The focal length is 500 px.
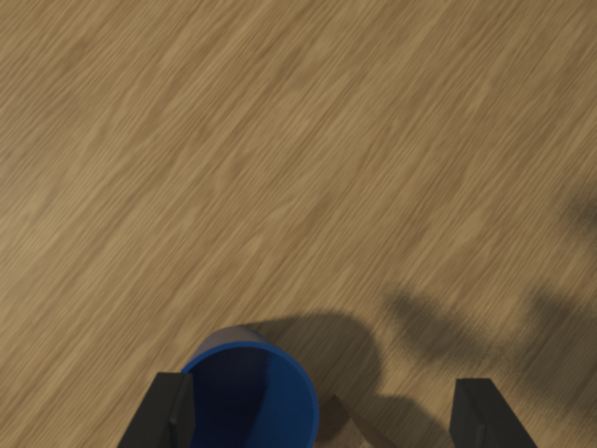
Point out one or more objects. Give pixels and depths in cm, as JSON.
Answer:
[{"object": "cup", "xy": [250, 394], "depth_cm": 36.0}]

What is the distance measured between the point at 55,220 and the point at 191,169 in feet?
0.321

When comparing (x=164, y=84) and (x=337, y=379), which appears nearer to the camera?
(x=164, y=84)

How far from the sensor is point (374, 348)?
0.379 metres

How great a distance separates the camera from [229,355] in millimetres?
357

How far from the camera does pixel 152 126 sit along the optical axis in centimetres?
34.9

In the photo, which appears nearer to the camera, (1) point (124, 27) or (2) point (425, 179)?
(1) point (124, 27)

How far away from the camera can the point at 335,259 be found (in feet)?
1.223

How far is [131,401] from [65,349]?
0.058m

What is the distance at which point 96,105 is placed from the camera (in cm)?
34.3

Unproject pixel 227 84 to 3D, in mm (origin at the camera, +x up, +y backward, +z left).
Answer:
(100, -358, 51)

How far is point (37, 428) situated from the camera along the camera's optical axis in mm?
339

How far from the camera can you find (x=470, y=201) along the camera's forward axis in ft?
1.281

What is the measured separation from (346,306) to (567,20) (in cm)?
29.1

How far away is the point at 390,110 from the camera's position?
14.90 inches

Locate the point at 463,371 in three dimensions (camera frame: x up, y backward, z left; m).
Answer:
(-0.116, -0.392, -0.129)

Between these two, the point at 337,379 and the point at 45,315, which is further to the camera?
the point at 337,379

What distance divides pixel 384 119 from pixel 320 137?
0.052 m
